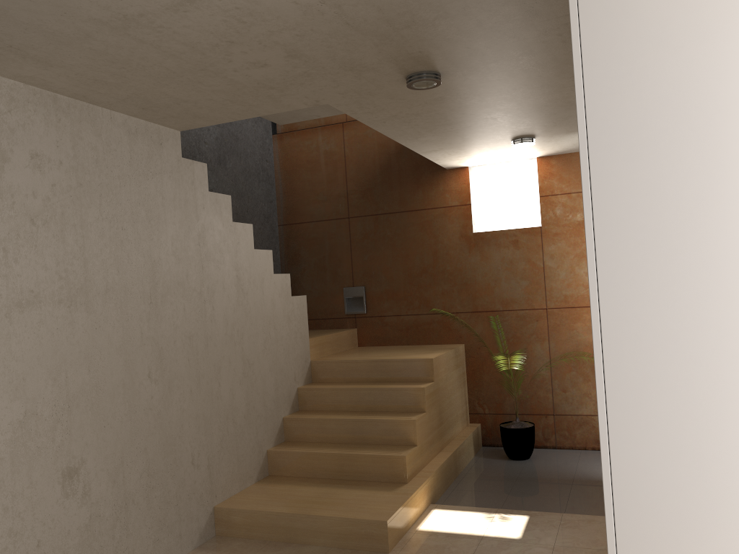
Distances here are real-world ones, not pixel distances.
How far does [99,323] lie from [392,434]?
2156 millimetres

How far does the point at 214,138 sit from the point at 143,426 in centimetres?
295

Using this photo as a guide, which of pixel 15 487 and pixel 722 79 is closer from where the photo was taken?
pixel 722 79

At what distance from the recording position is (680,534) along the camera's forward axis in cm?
153

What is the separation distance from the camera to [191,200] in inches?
156

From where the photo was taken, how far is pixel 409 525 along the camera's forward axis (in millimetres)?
3860

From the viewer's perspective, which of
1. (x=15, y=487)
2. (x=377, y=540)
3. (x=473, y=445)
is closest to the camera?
(x=15, y=487)

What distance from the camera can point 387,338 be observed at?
6082 millimetres

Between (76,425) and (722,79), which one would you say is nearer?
(722,79)

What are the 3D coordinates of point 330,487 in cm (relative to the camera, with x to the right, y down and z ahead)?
(-26, 138, 418)

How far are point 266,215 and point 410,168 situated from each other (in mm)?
1496

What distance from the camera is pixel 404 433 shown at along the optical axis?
445cm

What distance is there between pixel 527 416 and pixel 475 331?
3.10 feet

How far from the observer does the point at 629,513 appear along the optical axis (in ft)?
5.17

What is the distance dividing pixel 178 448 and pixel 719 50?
10.8 feet

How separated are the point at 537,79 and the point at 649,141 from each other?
1933mm

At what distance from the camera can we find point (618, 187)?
158 centimetres

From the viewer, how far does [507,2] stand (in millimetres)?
2379

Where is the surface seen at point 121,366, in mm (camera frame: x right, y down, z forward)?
(-1291, 464, 3334)

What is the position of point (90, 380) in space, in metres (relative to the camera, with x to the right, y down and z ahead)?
(-1.37, 0.51, 3.14)

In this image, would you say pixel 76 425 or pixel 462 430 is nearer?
pixel 76 425

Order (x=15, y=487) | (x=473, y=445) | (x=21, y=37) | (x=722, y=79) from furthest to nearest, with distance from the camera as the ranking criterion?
(x=473, y=445), (x=15, y=487), (x=21, y=37), (x=722, y=79)

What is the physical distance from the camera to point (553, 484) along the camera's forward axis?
4599mm
